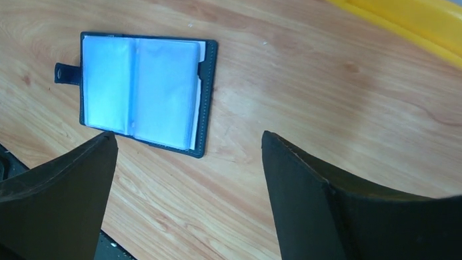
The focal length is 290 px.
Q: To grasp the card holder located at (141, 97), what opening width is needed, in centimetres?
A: Somewhere near 10 centimetres.
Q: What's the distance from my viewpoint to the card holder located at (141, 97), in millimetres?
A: 274 millimetres, roughly.
